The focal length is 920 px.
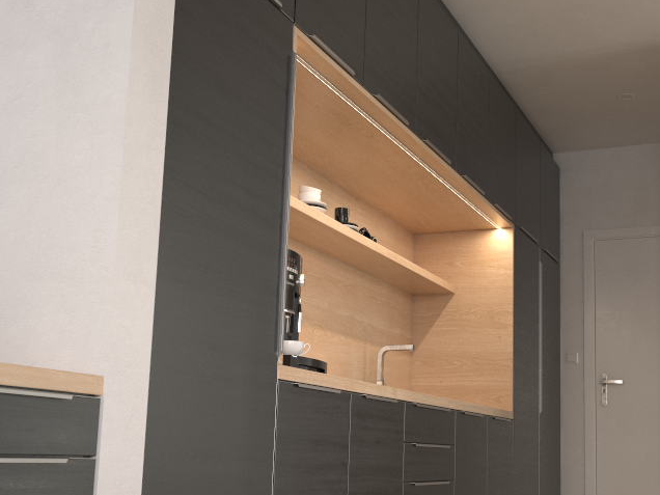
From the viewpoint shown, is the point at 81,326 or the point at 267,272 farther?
the point at 267,272

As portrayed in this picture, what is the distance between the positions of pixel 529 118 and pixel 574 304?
50.9 inches

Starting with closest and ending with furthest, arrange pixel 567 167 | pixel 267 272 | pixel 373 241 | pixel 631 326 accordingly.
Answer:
pixel 267 272, pixel 373 241, pixel 631 326, pixel 567 167

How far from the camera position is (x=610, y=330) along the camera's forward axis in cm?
598

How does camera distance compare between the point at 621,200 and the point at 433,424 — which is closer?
the point at 433,424

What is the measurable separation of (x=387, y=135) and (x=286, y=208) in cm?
112

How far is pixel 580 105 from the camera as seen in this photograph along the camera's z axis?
554 centimetres

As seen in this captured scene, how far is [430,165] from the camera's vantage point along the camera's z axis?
4.12 meters

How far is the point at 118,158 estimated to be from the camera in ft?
6.82

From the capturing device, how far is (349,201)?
181 inches

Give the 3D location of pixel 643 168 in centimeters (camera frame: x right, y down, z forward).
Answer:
(209, -52, 612)

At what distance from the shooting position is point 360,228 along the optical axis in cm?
470

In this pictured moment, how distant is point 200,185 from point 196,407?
56cm

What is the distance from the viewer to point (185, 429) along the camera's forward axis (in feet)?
7.28

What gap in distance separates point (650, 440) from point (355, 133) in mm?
3232

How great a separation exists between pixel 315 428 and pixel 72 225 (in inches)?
43.2

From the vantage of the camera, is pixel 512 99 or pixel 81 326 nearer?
pixel 81 326

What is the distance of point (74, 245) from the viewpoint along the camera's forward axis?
2083mm

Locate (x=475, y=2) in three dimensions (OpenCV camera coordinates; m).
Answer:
(0.68, -1.14, 4.37)

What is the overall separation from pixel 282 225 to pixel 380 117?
1.00 metres

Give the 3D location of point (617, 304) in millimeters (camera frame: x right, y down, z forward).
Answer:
(1897, 375, 5997)

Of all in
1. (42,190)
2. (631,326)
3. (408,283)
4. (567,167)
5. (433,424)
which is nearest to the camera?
(42,190)

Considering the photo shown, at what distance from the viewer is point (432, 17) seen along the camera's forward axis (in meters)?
4.07
